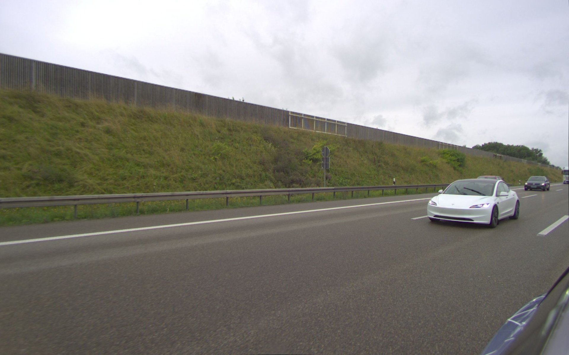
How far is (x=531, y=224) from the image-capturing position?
8950 mm

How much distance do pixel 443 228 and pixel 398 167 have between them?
2923cm

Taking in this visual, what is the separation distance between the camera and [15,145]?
45.8ft

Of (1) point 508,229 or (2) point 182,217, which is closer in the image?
(1) point 508,229

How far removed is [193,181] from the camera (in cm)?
1751

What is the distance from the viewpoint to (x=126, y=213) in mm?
11545

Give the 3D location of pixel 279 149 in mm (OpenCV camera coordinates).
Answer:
(-94, -2023, 25443)

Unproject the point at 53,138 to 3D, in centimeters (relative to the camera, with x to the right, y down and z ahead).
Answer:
(-1194, -181, 1547)

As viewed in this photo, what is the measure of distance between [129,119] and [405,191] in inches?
889

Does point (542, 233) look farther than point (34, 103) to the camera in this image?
No

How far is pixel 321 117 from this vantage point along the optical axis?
36.6 m

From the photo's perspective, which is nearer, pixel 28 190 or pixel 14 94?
pixel 28 190

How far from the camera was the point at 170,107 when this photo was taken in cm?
2332

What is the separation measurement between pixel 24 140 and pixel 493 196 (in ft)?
65.0

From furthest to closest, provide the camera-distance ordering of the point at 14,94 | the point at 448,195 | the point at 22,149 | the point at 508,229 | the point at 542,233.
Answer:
the point at 14,94, the point at 22,149, the point at 448,195, the point at 508,229, the point at 542,233

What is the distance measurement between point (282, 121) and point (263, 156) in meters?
11.1

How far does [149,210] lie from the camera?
1203cm

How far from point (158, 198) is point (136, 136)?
335 inches

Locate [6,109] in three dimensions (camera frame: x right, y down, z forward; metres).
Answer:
(-14.69, -3.34, 15.78)

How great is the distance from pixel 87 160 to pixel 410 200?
18071mm

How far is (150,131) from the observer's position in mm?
19723

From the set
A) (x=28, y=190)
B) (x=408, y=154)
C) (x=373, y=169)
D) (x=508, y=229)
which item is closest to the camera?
(x=508, y=229)

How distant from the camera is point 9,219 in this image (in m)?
9.27
